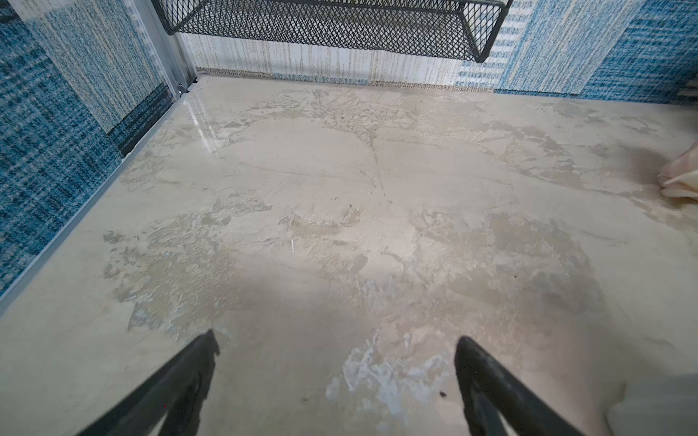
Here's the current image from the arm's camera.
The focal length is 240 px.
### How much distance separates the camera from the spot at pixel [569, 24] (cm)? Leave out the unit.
32.7

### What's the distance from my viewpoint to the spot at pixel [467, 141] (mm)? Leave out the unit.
289

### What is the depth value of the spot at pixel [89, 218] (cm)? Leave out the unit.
21.1

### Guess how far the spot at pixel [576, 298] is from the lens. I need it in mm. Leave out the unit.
179

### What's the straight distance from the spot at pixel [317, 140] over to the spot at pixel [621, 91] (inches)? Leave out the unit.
19.0

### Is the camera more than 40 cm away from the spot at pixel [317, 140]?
no

